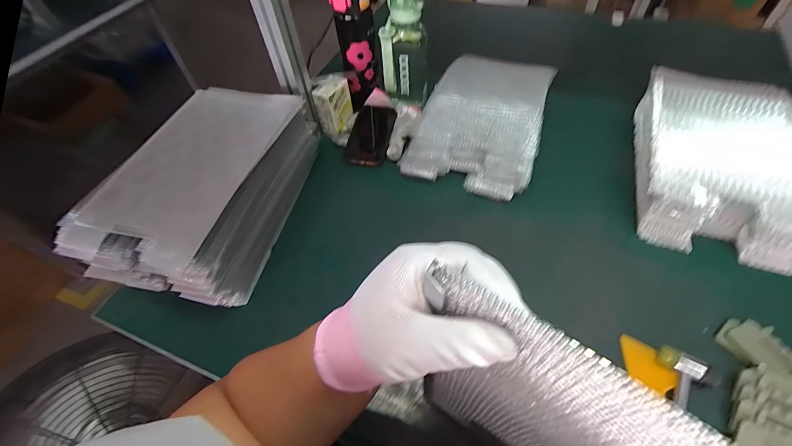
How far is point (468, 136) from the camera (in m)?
0.608
